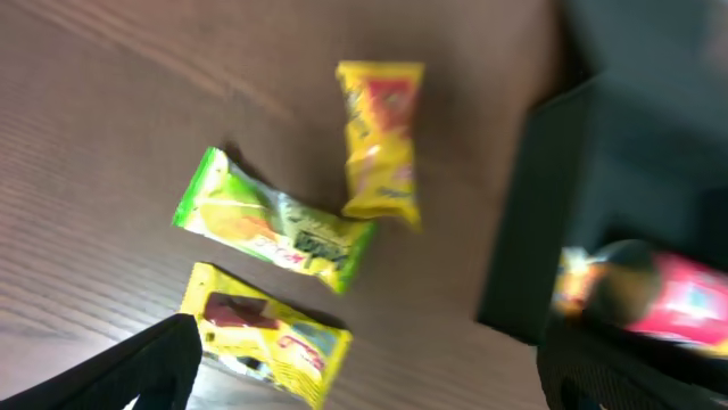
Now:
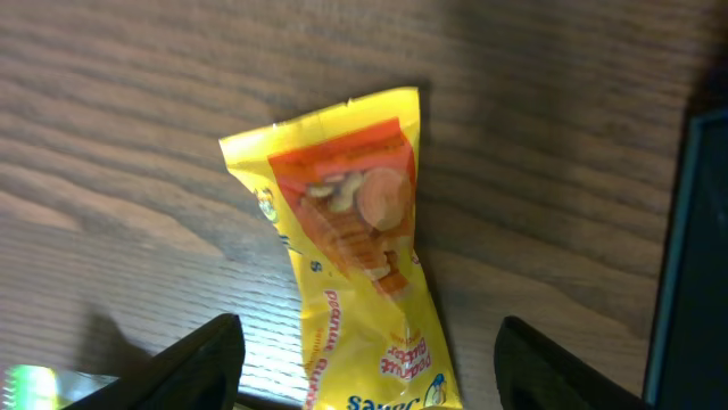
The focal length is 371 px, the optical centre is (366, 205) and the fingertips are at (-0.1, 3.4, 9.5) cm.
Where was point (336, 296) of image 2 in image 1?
[372, 145]
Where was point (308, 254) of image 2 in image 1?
[369, 121]
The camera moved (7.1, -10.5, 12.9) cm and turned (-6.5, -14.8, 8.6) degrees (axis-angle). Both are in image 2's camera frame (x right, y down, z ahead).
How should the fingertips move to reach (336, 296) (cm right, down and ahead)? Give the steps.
In image 1: (372, 145)
Lens distortion: small
With the camera's turn undone = (372, 145) rotated by (6.5, 14.8, -8.6) degrees = (459, 90)
Disparity in y = 90 − 296 = -206 px
Pixels from centre = 90 − 205 = -115 px
Depth = (focal length × move down − pixels from centre × move ahead) ÷ disparity = (371 × (-10.5) − (-115) × 12.9) ÷ (-206) = (-3895.5 − (-1483.5)) ÷ (-206) = -2412 ÷ (-206) = 11.7 cm
Right of the camera = (x − centre x) × depth ÷ focal length = (336 − 366) × 11.7 ÷ 371 = -0.9 cm
Down from the camera = (y − centre y) × depth ÷ focal length = (296 − 205) × 11.7 ÷ 371 = 2.9 cm
From the fingertips = (right, down, depth) − fingertips = (-0.9, 2.9, 11.7) − (-0.1, 3.4, 9.5) = (-0.8, -0.5, 2.2) cm
Would closing now pinch that exact spot? no
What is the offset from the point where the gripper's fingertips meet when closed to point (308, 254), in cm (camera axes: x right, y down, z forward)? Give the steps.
In image 1: (369, 121)
Lens distortion: small
With the camera's turn undone = (369, 121) rotated by (6.5, 14.8, -8.6) degrees = (452, 65)
Disparity in y = 65 − 254 = -189 px
Pixels from centre = 65 − 205 = -140 px
Depth = (focal length × move down − pixels from centre × move ahead) ÷ disparity = (371 × (-10.5) − (-140) × 12.9) ÷ (-189) = (-3895.5 − (-1806)) ÷ (-189) = -2089.5 ÷ (-189) = 11.1 cm
Right of the camera = (x − centre x) × depth ÷ focal length = (308 − 366) × 11.1 ÷ 371 = -1.7 cm
Down from the camera = (y − centre y) × depth ÷ focal length = (254 − 205) × 11.1 ÷ 371 = 1.5 cm
From the fingertips = (right, down, depth) − fingertips = (-1.7, 1.5, 11.1) − (-0.1, 3.4, 9.5) = (-1.6, -1.9, 1.6) cm
Would closing now pinch that exact spot? no
